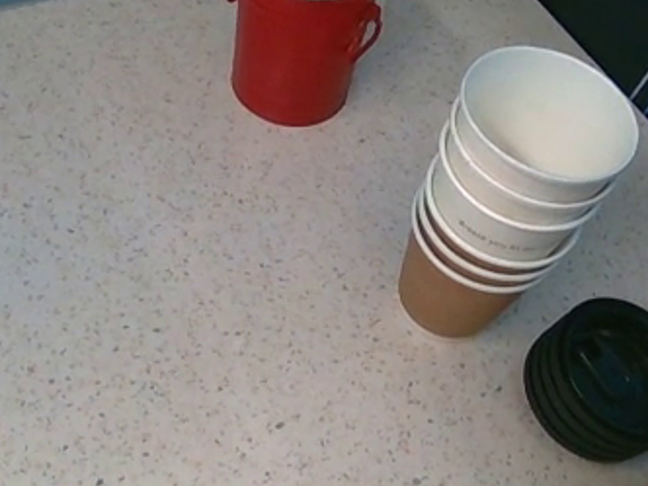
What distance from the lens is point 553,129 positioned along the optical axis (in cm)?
39.4

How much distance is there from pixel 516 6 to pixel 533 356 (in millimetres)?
373

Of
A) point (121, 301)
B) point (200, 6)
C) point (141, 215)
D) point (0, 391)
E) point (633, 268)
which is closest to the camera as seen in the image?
point (0, 391)

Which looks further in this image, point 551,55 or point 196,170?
point 196,170

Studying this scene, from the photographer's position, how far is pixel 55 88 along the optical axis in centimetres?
55.8

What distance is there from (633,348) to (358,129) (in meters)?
0.25

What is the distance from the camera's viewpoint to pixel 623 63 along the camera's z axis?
0.66 m

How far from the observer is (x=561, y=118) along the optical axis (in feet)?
1.28

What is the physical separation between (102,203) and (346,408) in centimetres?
21.1

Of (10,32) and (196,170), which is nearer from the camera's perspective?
(196,170)

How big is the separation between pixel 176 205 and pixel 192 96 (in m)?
0.10

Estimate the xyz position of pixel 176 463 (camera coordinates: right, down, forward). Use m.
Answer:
(-0.082, 0.123, 0.422)

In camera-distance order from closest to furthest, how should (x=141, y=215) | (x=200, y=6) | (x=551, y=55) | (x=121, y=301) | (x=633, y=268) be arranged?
1. (x=551, y=55)
2. (x=121, y=301)
3. (x=141, y=215)
4. (x=633, y=268)
5. (x=200, y=6)

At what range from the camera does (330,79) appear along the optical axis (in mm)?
544

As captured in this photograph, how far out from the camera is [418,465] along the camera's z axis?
1.463 ft

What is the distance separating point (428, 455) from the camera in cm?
45.0

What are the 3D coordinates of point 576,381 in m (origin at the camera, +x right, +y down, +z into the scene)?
(0.144, 0.079, 0.436)

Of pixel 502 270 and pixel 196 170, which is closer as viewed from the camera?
pixel 502 270

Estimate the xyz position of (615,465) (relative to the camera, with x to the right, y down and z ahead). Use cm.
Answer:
(17.9, 13.6, 46.7)

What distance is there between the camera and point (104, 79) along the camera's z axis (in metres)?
0.57

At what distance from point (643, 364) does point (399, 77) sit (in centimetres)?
29.7

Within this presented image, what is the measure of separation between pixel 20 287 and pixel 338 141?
0.816ft

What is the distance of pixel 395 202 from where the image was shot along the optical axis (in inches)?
21.73
